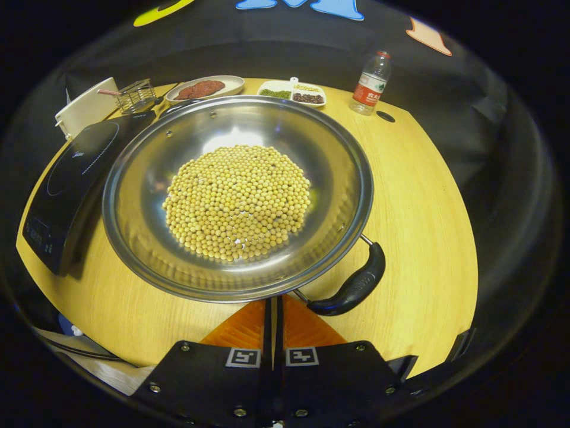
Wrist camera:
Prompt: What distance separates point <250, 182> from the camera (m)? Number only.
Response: 0.209

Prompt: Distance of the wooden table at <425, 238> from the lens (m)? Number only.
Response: 0.226

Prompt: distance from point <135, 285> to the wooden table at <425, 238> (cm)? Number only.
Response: 39.0

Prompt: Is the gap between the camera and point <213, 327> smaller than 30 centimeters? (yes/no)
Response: Yes

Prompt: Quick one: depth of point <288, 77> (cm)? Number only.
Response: 44.7

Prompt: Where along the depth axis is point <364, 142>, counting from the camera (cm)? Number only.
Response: 32.3

